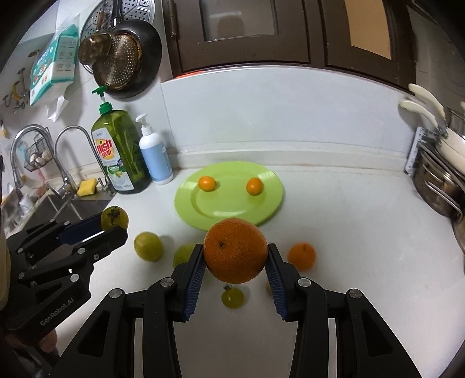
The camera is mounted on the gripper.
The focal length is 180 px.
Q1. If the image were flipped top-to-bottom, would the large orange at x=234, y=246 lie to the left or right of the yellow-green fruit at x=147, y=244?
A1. right

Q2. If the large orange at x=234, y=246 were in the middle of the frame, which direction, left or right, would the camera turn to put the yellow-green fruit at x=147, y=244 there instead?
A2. left

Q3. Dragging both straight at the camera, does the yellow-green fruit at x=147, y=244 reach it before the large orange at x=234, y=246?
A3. no

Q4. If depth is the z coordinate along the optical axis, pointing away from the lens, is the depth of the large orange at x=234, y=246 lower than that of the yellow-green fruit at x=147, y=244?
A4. yes

